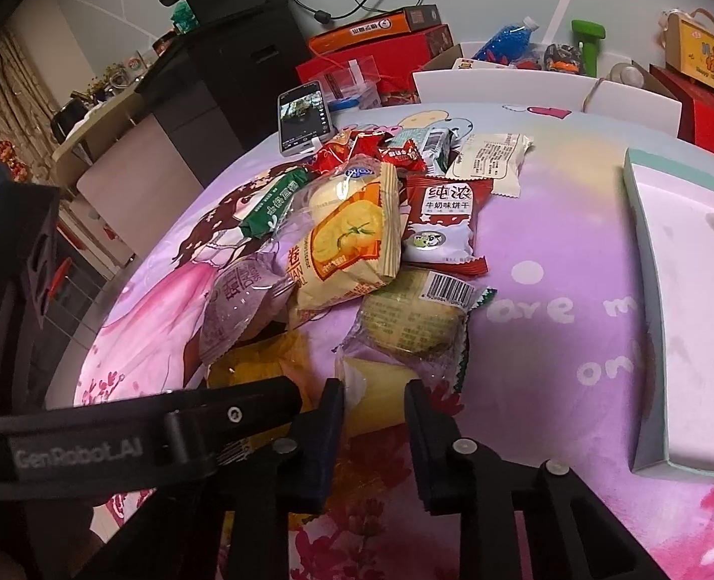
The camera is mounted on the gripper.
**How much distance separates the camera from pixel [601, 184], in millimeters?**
181 millimetres.

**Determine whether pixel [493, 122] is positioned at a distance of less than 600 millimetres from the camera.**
Yes.

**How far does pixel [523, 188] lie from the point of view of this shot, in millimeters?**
206 millimetres.

